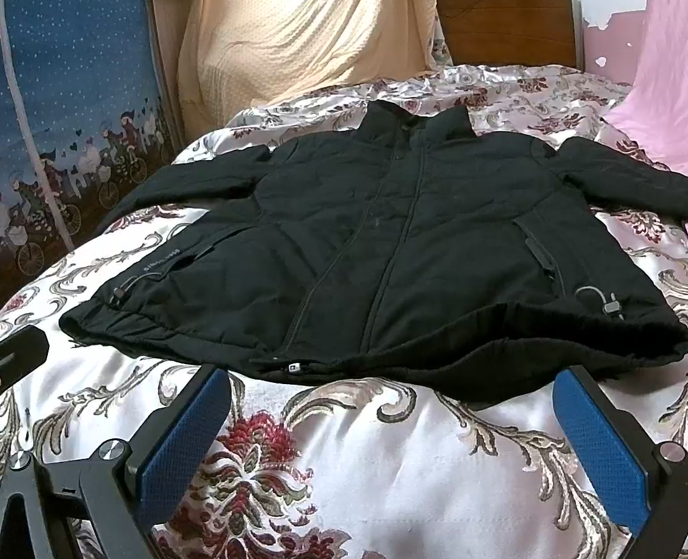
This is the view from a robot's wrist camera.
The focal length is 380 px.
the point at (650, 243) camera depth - 341 millimetres
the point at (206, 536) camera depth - 155 millimetres
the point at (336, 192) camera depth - 561 millimetres
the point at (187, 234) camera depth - 484 millimetres
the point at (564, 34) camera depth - 1401 millimetres
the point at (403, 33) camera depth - 1514 millimetres
